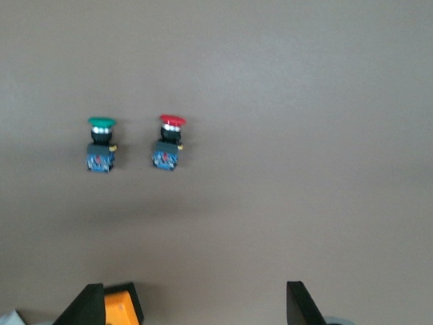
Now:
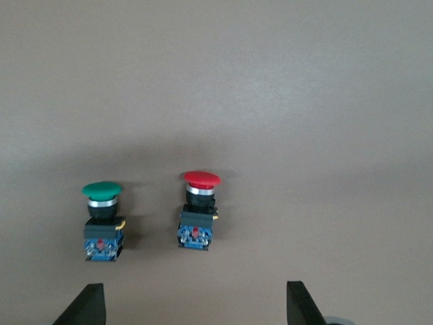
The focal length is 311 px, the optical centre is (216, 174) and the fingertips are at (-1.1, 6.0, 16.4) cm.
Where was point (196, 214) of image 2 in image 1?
[166, 144]
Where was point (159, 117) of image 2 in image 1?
[146, 74]
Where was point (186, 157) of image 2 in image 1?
[163, 105]
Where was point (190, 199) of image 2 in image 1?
[162, 133]
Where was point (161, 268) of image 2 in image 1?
[140, 182]
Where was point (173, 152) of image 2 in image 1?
[154, 100]
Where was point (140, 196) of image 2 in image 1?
[128, 129]
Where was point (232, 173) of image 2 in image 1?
[195, 119]
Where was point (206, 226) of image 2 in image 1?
[172, 153]
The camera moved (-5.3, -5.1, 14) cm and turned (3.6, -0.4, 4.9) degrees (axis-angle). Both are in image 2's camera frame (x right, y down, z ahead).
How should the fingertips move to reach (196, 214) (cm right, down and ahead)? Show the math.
Same point in image 1: (166, 144)
Lens distortion: small
Without the rotation = (166, 144) rotated by (-3.6, 0.4, -4.9) degrees = (167, 168)
Parallax in y = 168 - 214 = -46 px
Pixels from centre = 168 - 174 = -6 px
Depth = (focal length × move down - pixels from centre × move ahead) / parallax = (311 × (-5.1) - (-6) × 14) / (-46) = (-1586.1 - (-84)) / (-46) = -1502.1 / (-46) = 32.7 cm
Right of the camera = (x - centre x) × depth / focal length = (196 - 216) × 32.7 / 311 = -2.1 cm
Down from the camera = (y - centre y) × depth / focal length = (214 - 174) × 32.7 / 311 = 4.2 cm
Offset = (right, down, depth) - fingertips = (-2.1, 4.2, 32.7) - (-1.1, 6.0, 16.4) = (-1.0, -1.8, 16.3) cm
Would the fingertips close on that exact spot? no
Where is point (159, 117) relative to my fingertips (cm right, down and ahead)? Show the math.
Same point in image 1: (146, 74)
Lens distortion: small, but the shift is too small to rely on once the turn is undone
Depth ≈ 33.0 cm
Right of the camera = (x - centre x) × depth / focal length = (159 - 216) × 33.0 / 311 = -6.0 cm
Down from the camera = (y - centre y) × depth / focal length = (117 - 174) × 33.0 / 311 = -6.0 cm
Offset = (right, down, depth) - fingertips = (-6.0, -6.0, 33.0) - (-1.1, 6.0, 16.4) = (-4.9, -12.0, 16.6) cm
Would the fingertips close on that exact spot? no
